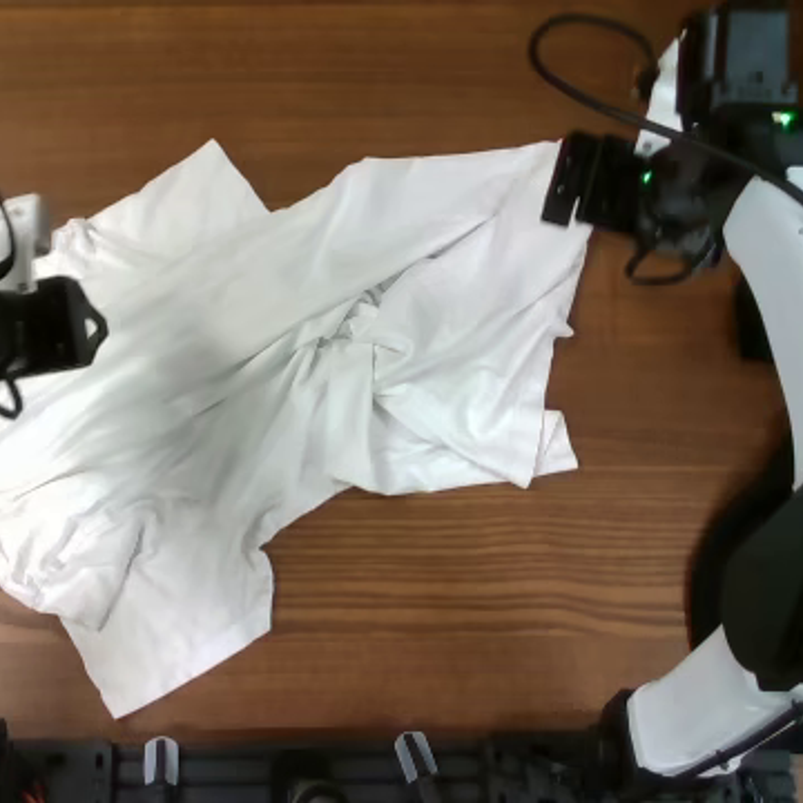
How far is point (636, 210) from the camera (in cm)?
70.5
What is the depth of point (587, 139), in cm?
74.0
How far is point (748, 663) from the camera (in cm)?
49.5
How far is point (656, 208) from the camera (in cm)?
67.9
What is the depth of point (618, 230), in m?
0.72
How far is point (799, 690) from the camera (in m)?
0.51
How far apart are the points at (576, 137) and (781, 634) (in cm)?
40.6
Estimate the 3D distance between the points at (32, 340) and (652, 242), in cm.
44.5
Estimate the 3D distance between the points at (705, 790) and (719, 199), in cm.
39.4
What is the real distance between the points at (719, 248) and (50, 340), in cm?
49.4
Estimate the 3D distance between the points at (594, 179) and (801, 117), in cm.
17.9
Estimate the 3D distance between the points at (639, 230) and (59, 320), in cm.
41.6
